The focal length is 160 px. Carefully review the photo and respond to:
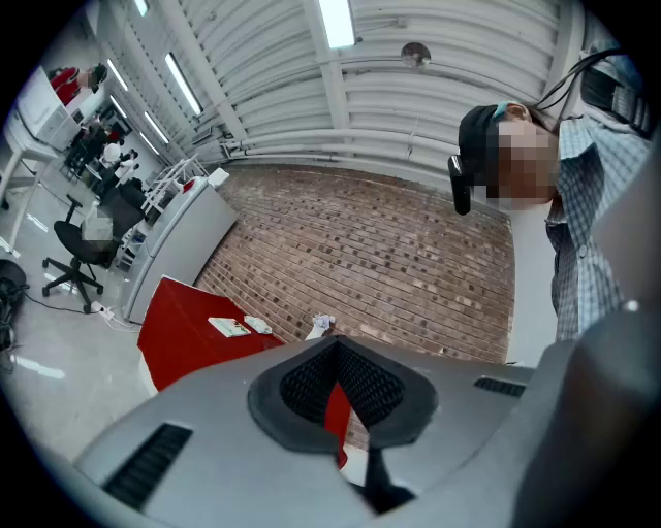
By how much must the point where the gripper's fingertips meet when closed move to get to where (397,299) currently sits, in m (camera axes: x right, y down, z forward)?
(0.414, 0.208, 0.853)

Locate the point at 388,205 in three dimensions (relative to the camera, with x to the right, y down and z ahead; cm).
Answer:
(50.0, -48.6, 130.4)

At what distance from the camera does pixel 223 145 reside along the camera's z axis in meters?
2.080

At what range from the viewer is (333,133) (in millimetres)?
1297

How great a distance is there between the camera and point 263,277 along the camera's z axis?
4.046 ft

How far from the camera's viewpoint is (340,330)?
951mm

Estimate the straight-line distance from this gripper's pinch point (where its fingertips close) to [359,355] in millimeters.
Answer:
27

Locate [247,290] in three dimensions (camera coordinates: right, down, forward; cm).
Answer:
(-72.3, 25.8, 121.1)

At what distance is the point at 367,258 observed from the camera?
113.2 cm

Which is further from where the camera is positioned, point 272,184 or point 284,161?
point 284,161

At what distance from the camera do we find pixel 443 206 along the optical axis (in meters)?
1.194

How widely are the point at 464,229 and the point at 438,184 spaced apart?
1.815ft

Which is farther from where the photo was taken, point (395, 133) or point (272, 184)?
point (272, 184)

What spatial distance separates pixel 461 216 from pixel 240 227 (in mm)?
2221

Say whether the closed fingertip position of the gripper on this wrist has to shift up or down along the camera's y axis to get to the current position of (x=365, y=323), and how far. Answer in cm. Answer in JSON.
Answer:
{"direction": "down", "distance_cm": 35.2}

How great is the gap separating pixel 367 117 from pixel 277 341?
2.230 meters

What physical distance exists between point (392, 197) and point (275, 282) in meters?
1.280

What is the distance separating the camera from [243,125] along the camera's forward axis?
193.6 centimetres

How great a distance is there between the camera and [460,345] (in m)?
0.742

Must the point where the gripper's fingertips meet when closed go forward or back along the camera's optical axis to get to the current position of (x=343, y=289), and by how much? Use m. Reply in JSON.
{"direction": "forward", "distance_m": 0.956}

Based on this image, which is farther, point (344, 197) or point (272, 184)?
point (272, 184)

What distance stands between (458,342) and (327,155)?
210.0 centimetres

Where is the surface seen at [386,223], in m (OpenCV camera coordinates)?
(0.446, -0.304, 1.230)

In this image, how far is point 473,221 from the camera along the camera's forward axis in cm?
107.5

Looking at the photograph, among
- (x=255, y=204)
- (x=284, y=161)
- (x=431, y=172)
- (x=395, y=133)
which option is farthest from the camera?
(x=284, y=161)

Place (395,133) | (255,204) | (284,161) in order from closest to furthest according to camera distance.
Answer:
(395,133) < (255,204) < (284,161)

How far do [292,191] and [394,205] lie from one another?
3.618ft
